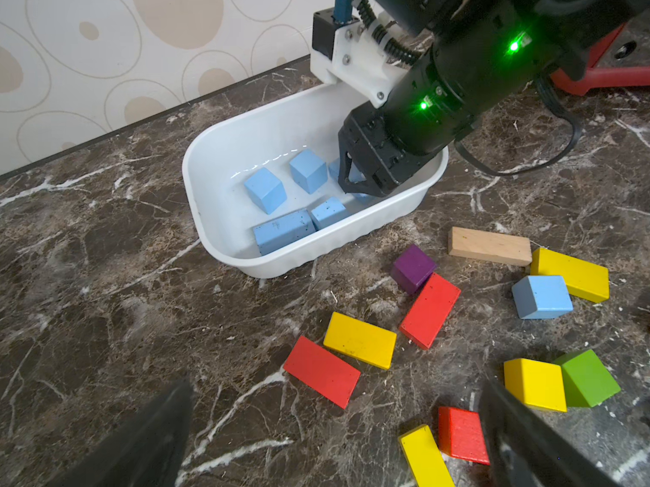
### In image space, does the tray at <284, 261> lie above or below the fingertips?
In the frame, the tray at <284, 261> is above the fingertips.

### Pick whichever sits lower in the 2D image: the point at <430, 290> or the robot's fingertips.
The robot's fingertips are lower in the 2D image.

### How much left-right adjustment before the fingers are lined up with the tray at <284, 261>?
4.6 cm to the left, approximately.

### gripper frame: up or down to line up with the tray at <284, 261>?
Move down.

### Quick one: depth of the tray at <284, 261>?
25.5 cm or so.

